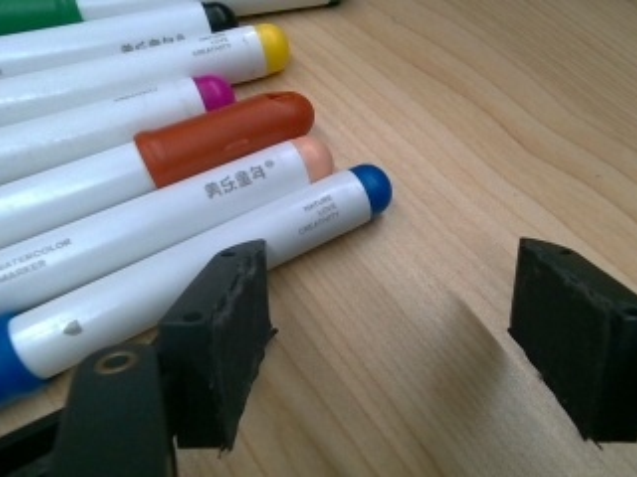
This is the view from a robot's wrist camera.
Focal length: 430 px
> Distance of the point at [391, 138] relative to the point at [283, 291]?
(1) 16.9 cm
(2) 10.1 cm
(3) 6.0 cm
3
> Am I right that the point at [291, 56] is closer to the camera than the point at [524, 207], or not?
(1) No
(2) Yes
1
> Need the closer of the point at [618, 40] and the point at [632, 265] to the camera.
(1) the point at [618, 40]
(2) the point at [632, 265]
2
